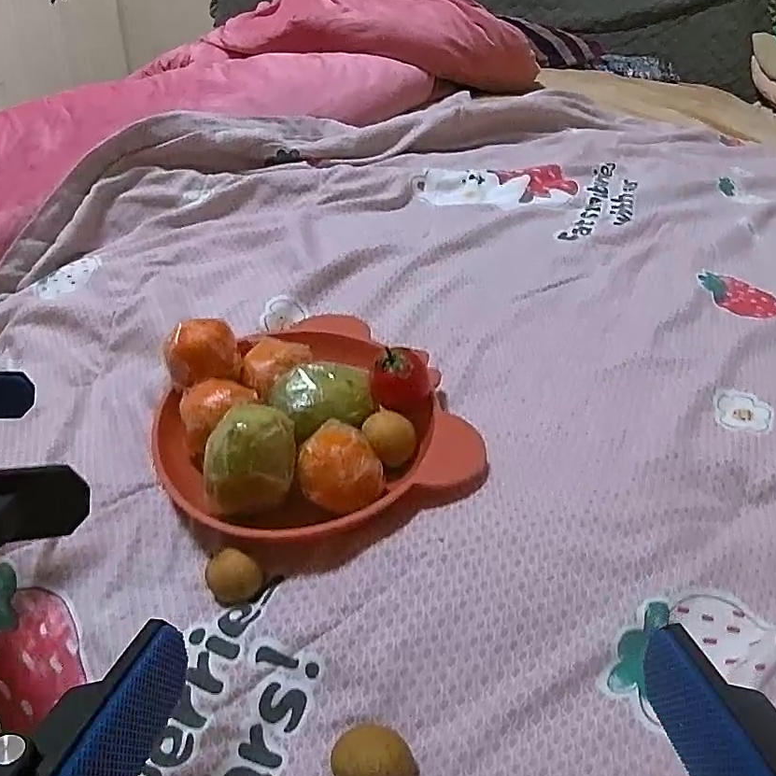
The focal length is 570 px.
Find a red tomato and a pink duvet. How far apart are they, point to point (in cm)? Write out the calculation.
Red tomato: at (402, 375), depth ~ 24.8 cm
Pink duvet: at (432, 42), depth ~ 78.0 cm
Difference across the image ~ 69.2 cm
Depth difference = 78.0 - 24.8 = 53.2 cm
Total distance = sqrt(difference across the image**2 + depth difference**2) = sqrt(69.2**2 + 53.2**2) = 87.3 cm
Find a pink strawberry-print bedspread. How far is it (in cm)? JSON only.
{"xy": [734, 430], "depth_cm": 25.0}
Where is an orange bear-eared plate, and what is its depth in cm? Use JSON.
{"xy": [448, 464], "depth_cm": 23.5}
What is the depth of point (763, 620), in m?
0.184
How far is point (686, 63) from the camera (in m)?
1.355
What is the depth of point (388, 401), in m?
0.254
